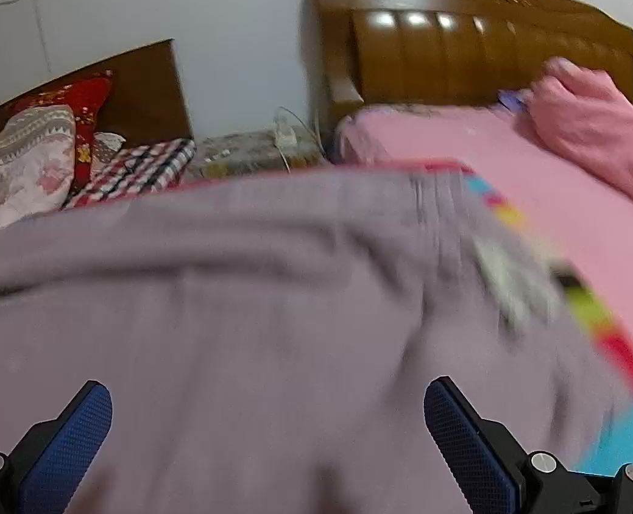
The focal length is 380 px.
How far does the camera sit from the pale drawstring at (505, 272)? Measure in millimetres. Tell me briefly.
Approximately 288 mm.
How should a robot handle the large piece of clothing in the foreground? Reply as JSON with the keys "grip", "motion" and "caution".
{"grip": "pinch a fold of the fabric gently but firmly", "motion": "lift and move it slowly so it stays spread out", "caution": "avoid snagging the loose cord or grabbing the bedding"}
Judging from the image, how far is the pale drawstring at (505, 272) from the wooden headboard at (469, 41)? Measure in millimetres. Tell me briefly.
Close to 1456 mm.
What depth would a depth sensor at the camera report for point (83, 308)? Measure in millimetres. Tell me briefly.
I'd say 313 mm.
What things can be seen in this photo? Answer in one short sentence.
A garment is held up in front of two beds with headboards, pillows, bedding, a small covered table and a cable, with two gripper fingers at the bottom.
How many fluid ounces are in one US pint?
16 fluid ounces
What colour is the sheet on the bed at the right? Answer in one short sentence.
The sheet is pink.
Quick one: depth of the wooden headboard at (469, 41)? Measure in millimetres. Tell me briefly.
Approximately 1304 mm.
